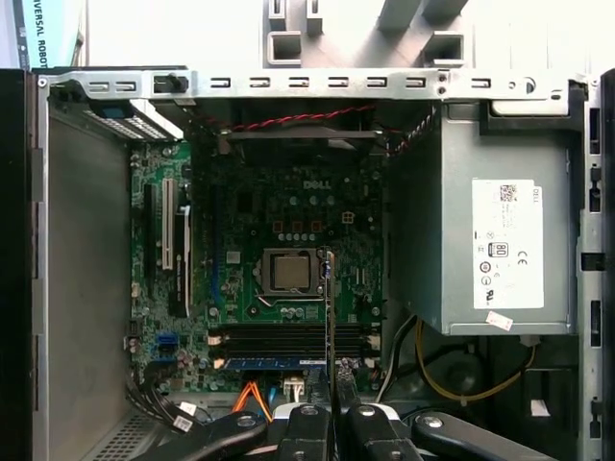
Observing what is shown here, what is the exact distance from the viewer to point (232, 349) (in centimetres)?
35.9

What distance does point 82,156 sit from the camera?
298 millimetres

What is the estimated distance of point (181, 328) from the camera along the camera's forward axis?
14.50 inches

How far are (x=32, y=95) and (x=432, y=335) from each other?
0.374 metres

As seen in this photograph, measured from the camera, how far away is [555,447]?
0.814 ft

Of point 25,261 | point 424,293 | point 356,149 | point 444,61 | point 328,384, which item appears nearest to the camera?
point 328,384

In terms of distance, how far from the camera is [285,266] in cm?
36.4

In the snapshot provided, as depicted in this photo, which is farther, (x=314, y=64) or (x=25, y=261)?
(x=314, y=64)

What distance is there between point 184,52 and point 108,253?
0.213m

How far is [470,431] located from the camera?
4.19 inches

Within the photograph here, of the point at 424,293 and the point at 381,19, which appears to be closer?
the point at 424,293

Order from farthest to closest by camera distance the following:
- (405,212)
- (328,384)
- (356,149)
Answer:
(405,212) > (356,149) > (328,384)

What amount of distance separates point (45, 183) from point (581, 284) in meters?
0.319

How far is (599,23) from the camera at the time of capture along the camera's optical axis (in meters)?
0.382

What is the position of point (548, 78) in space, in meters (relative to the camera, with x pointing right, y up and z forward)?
(0.138, 0.090, 0.215)

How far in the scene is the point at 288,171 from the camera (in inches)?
14.58

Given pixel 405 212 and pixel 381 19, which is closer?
pixel 405 212

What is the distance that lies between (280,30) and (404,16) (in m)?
0.120

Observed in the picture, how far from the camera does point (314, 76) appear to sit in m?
0.213

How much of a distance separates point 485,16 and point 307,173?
0.244 meters

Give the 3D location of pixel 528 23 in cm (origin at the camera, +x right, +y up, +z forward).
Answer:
(22.6, 21.6, 38.2)

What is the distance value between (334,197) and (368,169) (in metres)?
0.042

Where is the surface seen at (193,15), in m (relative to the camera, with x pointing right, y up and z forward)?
(-0.114, 0.223, 0.382)
